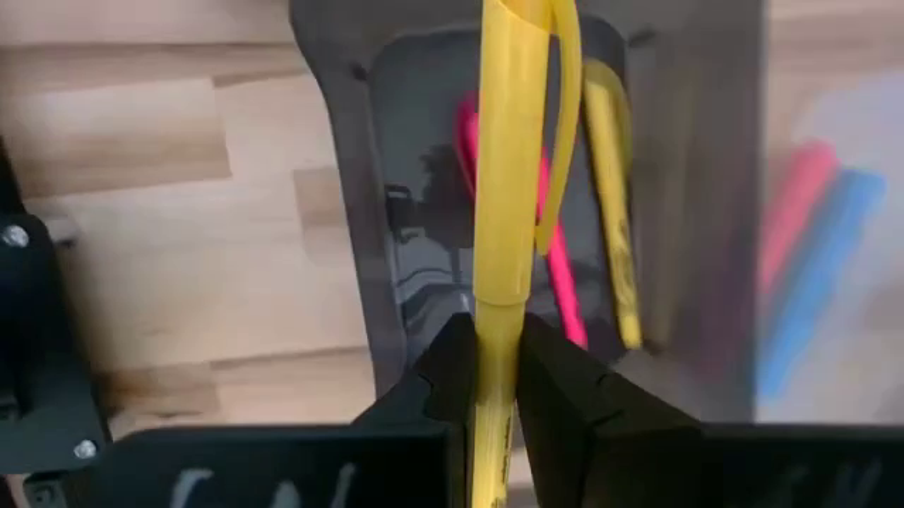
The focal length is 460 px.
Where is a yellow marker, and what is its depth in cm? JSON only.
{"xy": [603, 92], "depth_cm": 20.0}
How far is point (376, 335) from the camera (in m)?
0.24
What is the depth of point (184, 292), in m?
0.23
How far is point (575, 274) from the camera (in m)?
0.23
